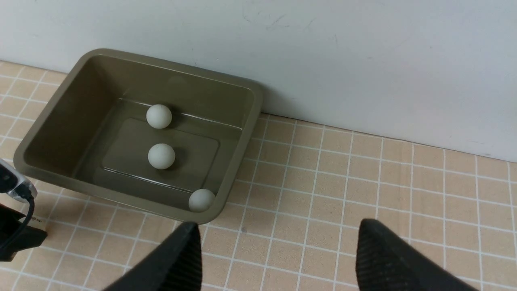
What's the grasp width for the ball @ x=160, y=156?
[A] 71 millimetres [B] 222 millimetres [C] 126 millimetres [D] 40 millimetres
[D] 40 millimetres
